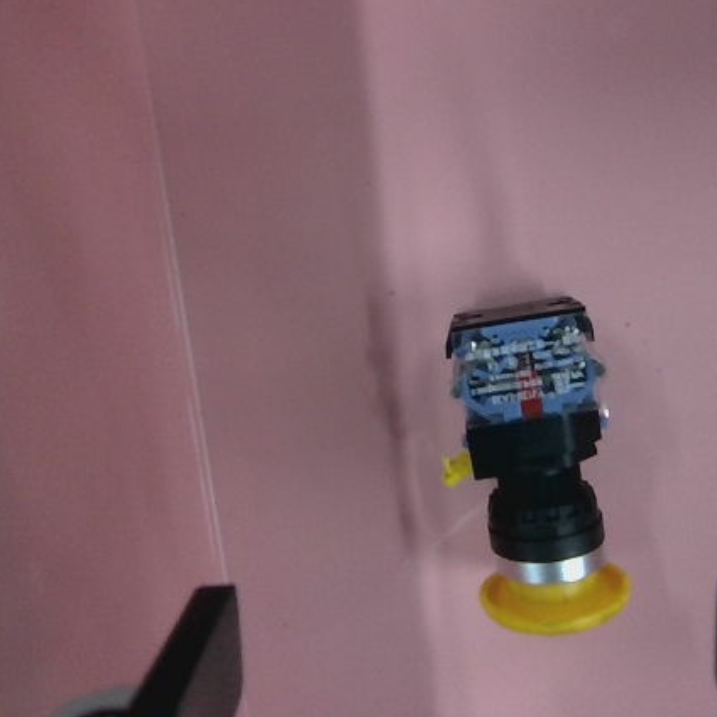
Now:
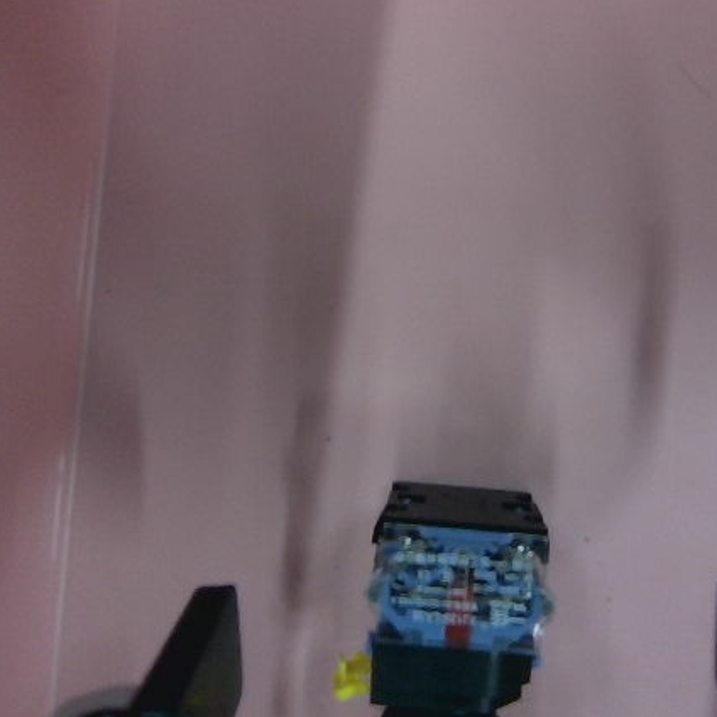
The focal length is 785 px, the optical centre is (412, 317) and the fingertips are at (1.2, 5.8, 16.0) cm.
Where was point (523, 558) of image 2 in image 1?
[571, 335]
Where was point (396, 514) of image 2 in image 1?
[460, 325]
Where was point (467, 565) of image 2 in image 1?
[526, 350]
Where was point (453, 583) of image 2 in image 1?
[518, 367]
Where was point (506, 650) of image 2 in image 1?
[574, 411]
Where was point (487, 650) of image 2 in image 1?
[559, 414]
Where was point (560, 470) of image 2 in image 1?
[592, 276]
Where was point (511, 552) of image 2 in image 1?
[560, 332]
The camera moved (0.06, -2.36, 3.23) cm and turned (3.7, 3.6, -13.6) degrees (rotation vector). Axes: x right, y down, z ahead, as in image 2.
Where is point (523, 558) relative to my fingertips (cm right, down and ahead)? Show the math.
In image 1: (571, 335)
Lens distortion: small
With the camera's turn undone = (571, 335) rotated by (-3.7, -3.6, 13.6) degrees = (507, 416)
Disparity in y = 416 - 558 = -142 px
Pixels from centre = 416 - 317 = 99 px
Depth = (focal length * move down - pixels from centre * move ahead) / disparity = (785 * (-2.36) - 99 * 3.23) / (-142) = (-1852.6 - 319.77) / (-142) = -2172.37 / (-142) = 15.3 cm
Right of the camera = (x - centre x) * depth / focal length = (523 - 412) * 15.3 / 785 = 2.2 cm
Down from the camera = (y - centre y) * depth / focal length = (558 - 317) * 15.3 / 785 = 4.7 cm
Offset = (right, down, depth) - fingertips = (2.2, 4.7, 15.3) - (1.2, 5.8, 16.0) = (1.0, -1.1, -0.7) cm
Between the fingers? maybe
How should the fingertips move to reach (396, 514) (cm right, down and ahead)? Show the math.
In image 1: (460, 325)
Lens distortion: small
With the camera's turn undone = (460, 325) rotated by (-3.7, -3.6, 13.6) degrees = (402, 381)
Disparity in y = 381 - 514 = -133 px
Pixels from centre = 381 - 317 = 64 px
Depth = (focal length * move down - pixels from centre * move ahead) / disparity = (785 * (-2.36) - 64 * 3.23) / (-133) = (-1852.6 - 206.72) / (-133) = -2059.32 / (-133) = 15.5 cm
Right of the camera = (x - centre x) * depth / focal length = (396 - 412) * 15.5 / 785 = -0.3 cm
Down from the camera = (y - centre y) * depth / focal length = (514 - 317) * 15.5 / 785 = 3.9 cm
Offset = (right, down, depth) - fingertips = (-0.3, 3.9, 15.5) - (1.2, 5.8, 16.0) = (-1.5, -1.9, -0.5) cm
Between the fingers? no
